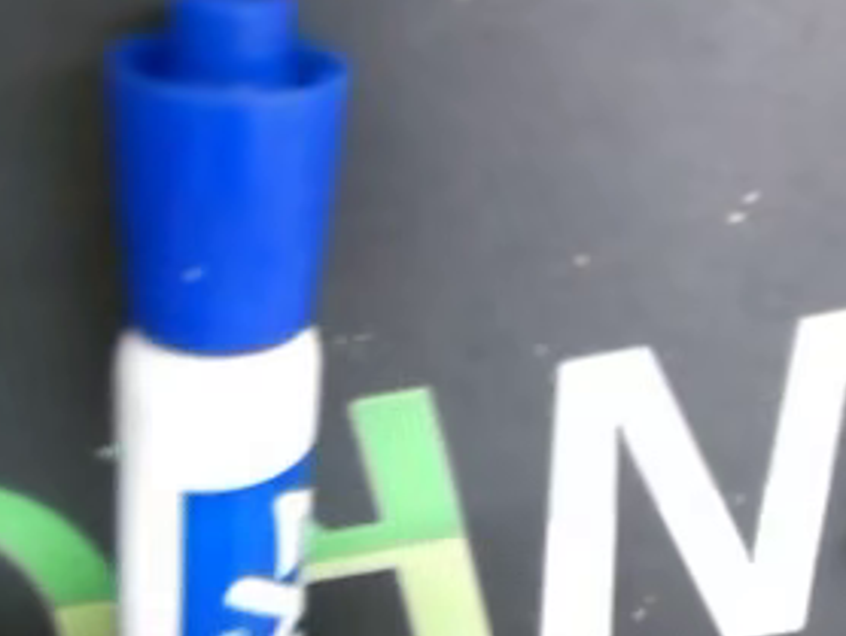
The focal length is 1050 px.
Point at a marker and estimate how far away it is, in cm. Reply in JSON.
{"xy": [226, 104], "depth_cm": 7.5}
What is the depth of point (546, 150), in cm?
9.5
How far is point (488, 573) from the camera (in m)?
0.115
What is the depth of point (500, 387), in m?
0.105
